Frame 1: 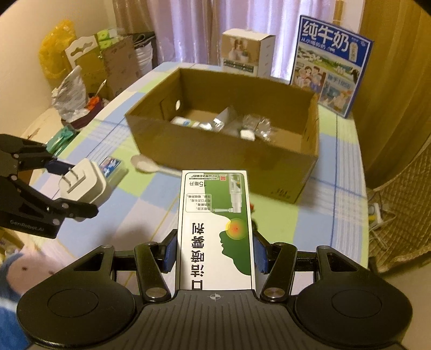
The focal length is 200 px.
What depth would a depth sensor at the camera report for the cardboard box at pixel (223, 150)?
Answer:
Approximately 12.3 inches.
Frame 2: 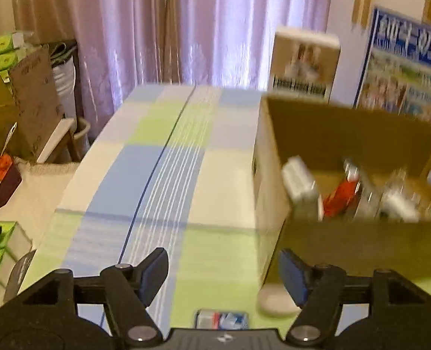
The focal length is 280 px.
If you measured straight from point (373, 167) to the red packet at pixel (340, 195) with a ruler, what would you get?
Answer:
Somewhere around 5.6 inches.
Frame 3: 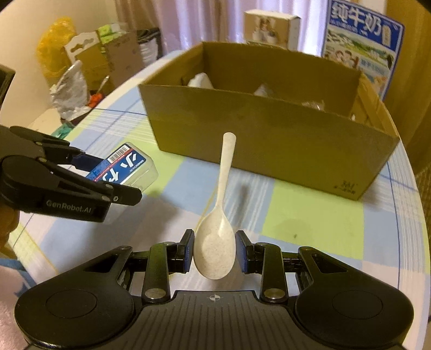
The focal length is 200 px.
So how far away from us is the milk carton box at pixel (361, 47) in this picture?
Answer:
Depth: 14.1 inches.
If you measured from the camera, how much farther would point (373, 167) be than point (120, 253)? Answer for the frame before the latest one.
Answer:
About 4.2 inches.
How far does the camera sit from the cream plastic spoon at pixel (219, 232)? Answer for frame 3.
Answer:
Depth: 5.9 inches.
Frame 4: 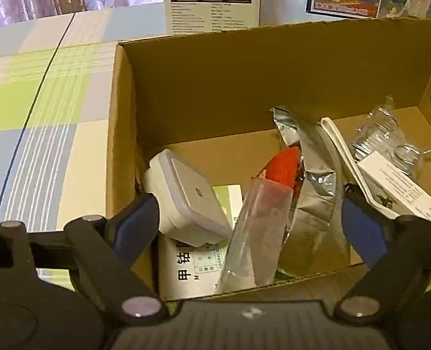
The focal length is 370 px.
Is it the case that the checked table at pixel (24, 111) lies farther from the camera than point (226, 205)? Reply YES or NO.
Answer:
YES
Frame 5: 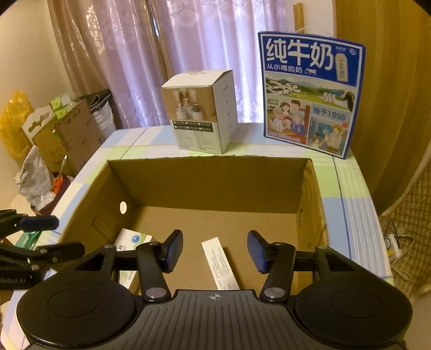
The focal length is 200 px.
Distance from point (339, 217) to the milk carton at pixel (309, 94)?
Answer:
10.3 inches
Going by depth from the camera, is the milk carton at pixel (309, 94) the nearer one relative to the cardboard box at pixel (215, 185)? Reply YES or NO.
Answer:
NO
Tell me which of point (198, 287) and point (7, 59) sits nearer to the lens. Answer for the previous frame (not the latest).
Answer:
Pretty sure it's point (198, 287).
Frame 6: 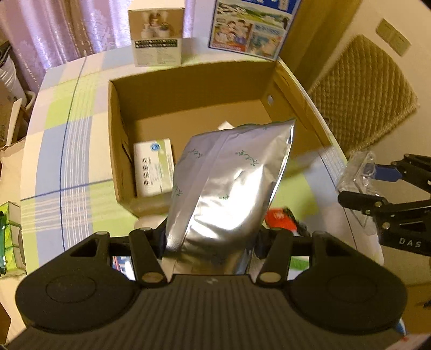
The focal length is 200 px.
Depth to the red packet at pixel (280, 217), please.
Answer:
The camera is 13.1 inches from the red packet at pixel (280, 217).
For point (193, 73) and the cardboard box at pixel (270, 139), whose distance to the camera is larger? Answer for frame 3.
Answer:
Point (193, 73) is the farther one.
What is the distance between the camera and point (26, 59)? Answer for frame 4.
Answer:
About 19.6 inches.
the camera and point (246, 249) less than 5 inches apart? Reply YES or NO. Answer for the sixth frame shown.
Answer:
YES
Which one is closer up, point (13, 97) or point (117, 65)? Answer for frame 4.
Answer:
Point (117, 65), I think.
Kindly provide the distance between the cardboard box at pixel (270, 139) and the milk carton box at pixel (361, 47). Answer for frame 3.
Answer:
Roughly 18.5 inches.
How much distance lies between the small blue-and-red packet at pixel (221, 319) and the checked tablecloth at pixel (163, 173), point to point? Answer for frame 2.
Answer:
Roughly 10.2 inches in a straight line.
